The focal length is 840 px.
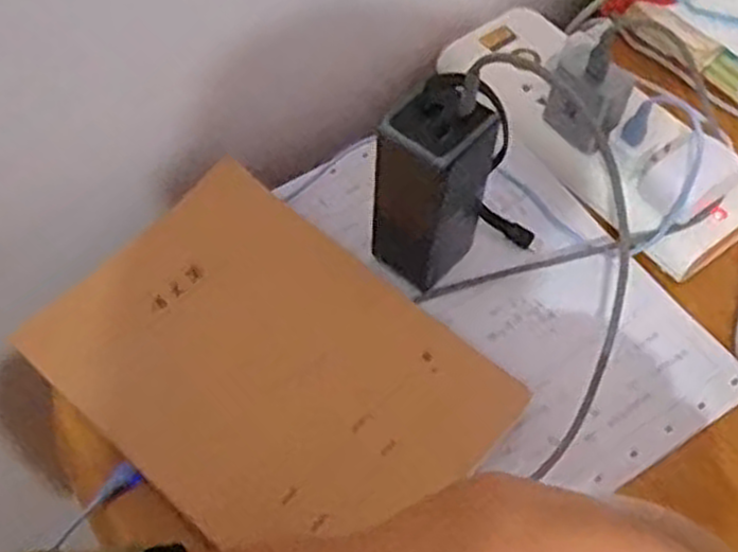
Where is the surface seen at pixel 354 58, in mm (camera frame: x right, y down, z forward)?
(-12, -173, 676)

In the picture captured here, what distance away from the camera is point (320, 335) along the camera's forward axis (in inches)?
20.14

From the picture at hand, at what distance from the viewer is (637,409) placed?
0.520m

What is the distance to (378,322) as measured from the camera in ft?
1.681

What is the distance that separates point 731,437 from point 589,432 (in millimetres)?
87

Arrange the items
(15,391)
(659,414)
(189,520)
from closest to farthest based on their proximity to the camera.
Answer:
(189,520) → (659,414) → (15,391)

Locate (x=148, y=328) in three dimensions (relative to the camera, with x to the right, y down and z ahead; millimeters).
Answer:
(-136, 33, 515)

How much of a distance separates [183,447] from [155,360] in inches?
2.31

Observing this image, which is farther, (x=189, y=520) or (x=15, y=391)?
(x=15, y=391)

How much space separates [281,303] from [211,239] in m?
0.062

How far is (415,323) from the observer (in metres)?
0.515

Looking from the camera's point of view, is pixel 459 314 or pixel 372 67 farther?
pixel 372 67

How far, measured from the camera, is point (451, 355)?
1.667 feet

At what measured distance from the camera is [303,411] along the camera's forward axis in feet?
1.604

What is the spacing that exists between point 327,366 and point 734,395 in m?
0.252

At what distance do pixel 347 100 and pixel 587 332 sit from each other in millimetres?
292

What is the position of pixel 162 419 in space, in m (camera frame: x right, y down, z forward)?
(-0.121, 0.084, 0.489)

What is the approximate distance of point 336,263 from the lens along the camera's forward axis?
52.8 centimetres

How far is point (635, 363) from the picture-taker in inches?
21.03

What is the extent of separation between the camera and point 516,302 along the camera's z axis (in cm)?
55.9

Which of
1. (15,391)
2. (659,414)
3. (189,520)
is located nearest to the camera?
(189,520)

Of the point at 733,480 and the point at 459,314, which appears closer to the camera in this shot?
the point at 733,480

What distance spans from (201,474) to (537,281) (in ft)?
0.817
